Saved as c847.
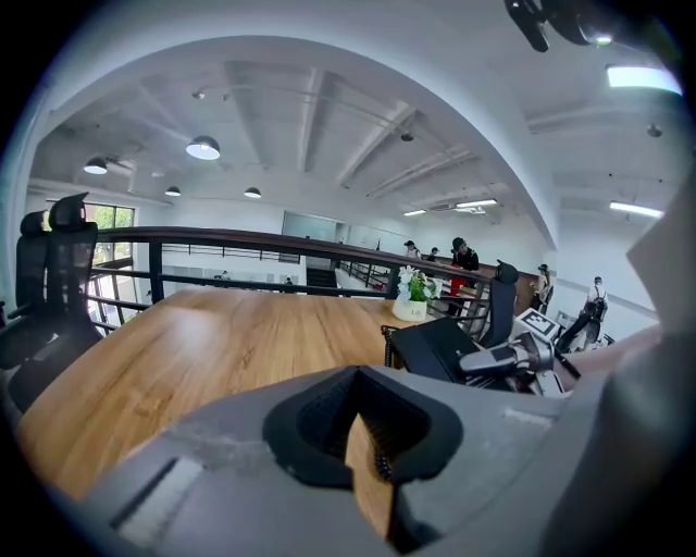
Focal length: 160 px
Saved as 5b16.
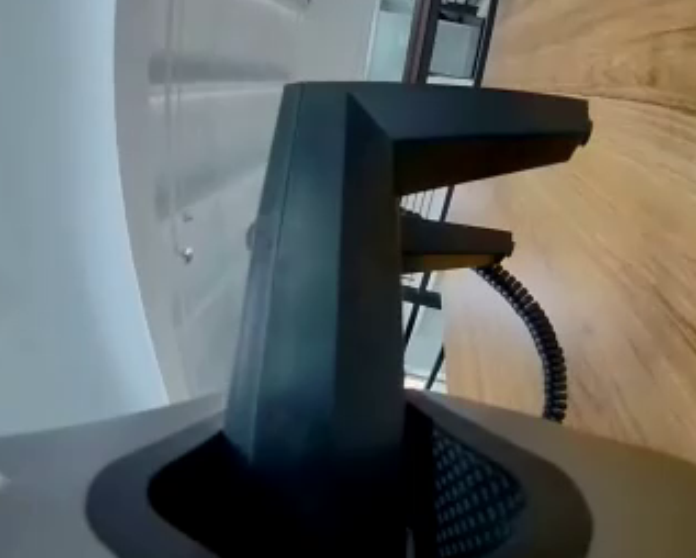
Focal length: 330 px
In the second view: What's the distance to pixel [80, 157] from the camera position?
Close to 121 cm.
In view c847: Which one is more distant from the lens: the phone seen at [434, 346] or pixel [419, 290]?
Pixel [419, 290], by depth.
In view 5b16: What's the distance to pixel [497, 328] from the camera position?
That's 43 cm.
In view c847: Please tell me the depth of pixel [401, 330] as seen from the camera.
It's roughly 25 cm from the lens.
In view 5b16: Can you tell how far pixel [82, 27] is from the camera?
Estimated at 90 cm.
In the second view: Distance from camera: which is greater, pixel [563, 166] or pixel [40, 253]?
Pixel [40, 253] is further.
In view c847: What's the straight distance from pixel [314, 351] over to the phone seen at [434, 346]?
I get 23 cm.
